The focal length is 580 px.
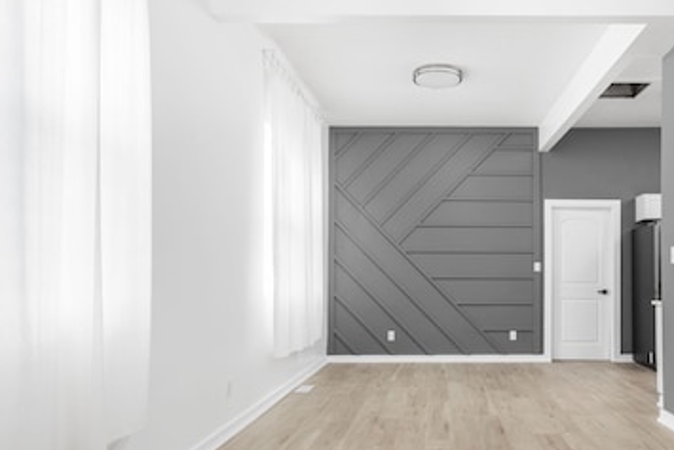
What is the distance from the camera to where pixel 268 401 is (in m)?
4.64

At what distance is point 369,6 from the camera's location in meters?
3.61

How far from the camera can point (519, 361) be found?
265 inches

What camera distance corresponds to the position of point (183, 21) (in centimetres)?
336

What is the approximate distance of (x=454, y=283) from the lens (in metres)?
6.99

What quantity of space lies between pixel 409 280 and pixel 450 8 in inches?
161

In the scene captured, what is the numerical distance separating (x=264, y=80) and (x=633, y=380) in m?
4.50

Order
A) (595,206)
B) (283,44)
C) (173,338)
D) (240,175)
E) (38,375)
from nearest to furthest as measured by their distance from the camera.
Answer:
(38,375)
(173,338)
(240,175)
(283,44)
(595,206)

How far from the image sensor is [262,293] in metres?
4.46

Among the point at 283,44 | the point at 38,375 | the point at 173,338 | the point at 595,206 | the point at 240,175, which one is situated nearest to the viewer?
the point at 38,375

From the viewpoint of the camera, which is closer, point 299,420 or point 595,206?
point 299,420

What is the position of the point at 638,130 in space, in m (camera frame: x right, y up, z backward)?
(3.85, 1.22, -6.87)

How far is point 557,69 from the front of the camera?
16.4ft

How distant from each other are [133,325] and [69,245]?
1.54 feet

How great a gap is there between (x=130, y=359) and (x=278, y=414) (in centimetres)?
216

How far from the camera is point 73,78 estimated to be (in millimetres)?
2243

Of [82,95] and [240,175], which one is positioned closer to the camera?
[82,95]

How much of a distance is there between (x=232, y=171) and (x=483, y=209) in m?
3.98

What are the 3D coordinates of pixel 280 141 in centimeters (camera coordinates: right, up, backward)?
(-41, 65, -475)

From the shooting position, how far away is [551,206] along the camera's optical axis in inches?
273

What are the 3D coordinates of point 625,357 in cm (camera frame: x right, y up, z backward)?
(361, -166, -663)

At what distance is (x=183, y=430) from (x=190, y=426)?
0.10 meters

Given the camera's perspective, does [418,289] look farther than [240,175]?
Yes
